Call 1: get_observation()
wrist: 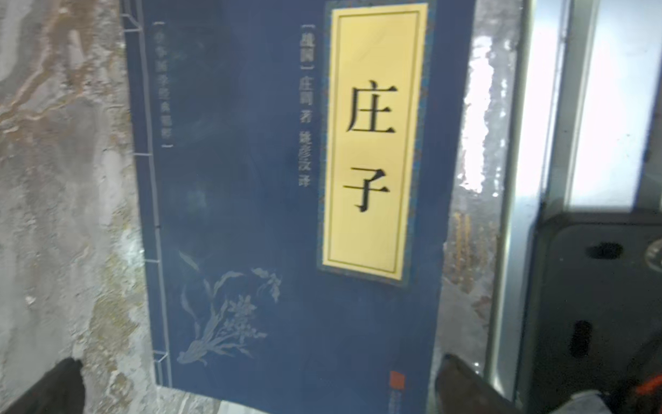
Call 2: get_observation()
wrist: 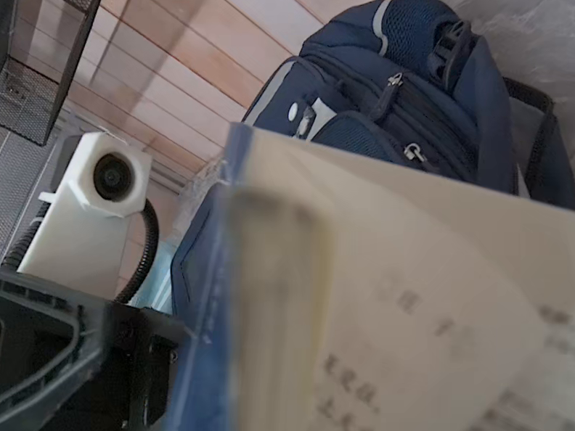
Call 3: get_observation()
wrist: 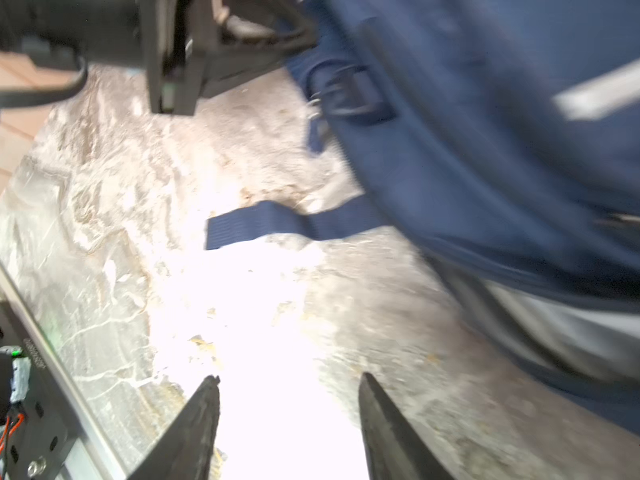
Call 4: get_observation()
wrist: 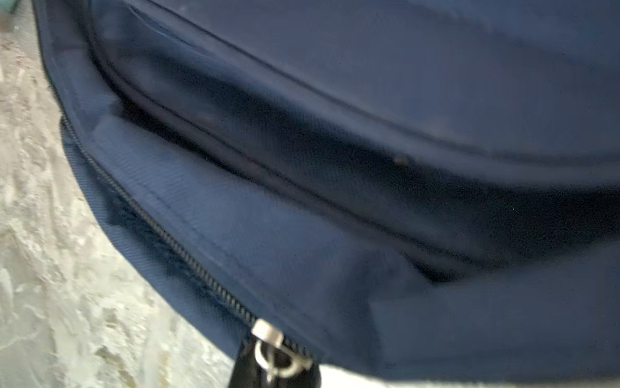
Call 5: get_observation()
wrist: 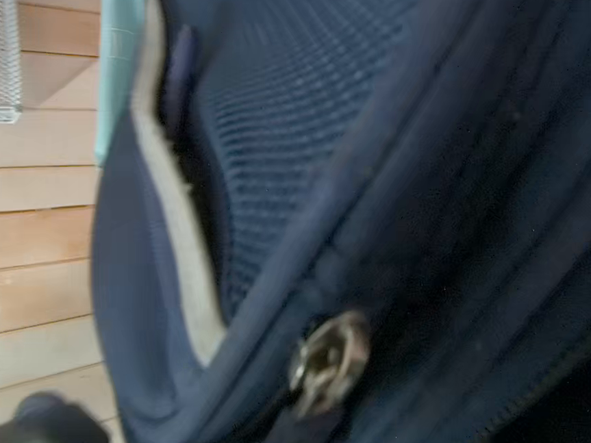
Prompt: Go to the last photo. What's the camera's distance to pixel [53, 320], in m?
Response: 0.642

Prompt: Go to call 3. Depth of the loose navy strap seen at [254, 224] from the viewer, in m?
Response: 0.201

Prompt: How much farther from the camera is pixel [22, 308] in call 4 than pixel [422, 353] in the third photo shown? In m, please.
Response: 0.102

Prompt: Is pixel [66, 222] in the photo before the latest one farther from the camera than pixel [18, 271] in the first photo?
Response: Yes.

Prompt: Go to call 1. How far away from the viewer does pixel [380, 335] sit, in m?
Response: 0.162

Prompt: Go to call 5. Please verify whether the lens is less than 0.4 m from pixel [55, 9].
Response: No.

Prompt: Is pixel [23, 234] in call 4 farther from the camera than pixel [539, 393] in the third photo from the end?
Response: Yes.

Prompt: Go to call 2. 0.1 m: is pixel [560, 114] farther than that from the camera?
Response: Yes.

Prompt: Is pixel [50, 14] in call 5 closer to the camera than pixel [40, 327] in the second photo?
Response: No.

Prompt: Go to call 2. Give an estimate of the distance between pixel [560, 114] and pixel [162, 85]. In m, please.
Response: 0.636

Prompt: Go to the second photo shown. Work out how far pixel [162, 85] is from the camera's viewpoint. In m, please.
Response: 0.798

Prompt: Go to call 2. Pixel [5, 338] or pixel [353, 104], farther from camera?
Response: pixel [353, 104]

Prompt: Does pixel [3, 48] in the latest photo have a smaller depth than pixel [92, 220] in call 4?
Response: No.

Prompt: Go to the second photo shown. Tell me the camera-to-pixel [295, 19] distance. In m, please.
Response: 0.638

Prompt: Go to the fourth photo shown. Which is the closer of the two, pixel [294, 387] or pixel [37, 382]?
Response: pixel [294, 387]

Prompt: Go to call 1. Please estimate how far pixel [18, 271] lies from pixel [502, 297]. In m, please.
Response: 0.250

